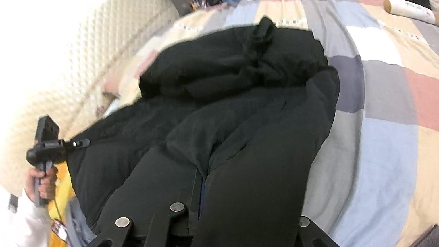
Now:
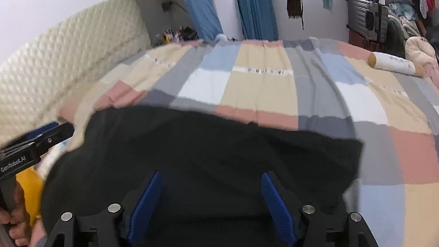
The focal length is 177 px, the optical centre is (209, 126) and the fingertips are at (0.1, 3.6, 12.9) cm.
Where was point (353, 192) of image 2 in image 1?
[355, 123]
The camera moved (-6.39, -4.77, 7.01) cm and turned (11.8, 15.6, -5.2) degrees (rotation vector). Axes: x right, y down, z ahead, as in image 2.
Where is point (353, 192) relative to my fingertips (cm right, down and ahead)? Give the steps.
In image 1: (355, 123)
Lens distortion: too large to triangulate
Depth by eye ≈ 21.0 cm
Right of the camera ≈ 24.5 cm
Down from the camera ≈ 11.3 cm
From the fingertips = (right, down, depth) - fingertips = (24.5, 11.3, 21.0) - (0.1, 3.6, 12.9) = (24.4, 7.7, 8.1) cm
Would the fingertips close on that exact spot? no
